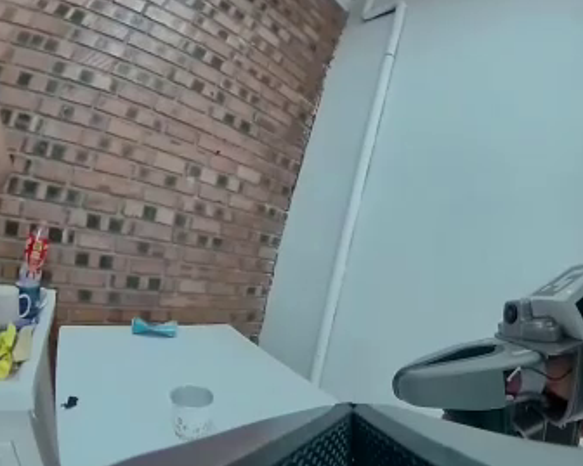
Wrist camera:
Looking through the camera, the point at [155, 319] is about 37.2 inches away.
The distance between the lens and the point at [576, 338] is 4.0 inches.
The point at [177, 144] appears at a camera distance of 37.1 inches.
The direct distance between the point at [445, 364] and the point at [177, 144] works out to 40.7 inches.
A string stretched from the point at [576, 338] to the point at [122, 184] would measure 42.7 inches.
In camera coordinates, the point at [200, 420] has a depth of 15.0 inches.
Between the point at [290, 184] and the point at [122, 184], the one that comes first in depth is the point at [122, 184].
